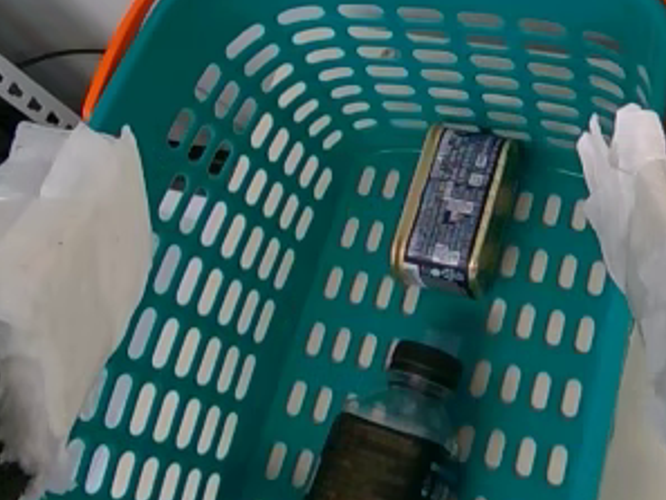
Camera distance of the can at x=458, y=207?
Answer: 0.503 m.
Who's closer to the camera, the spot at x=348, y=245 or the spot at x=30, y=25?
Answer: The spot at x=348, y=245.
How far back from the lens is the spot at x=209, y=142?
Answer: 0.482 m.
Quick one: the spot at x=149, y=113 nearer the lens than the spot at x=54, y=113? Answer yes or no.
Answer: Yes.
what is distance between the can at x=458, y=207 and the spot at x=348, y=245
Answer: 0.103 m.
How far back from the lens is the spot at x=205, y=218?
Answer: 0.488 m.
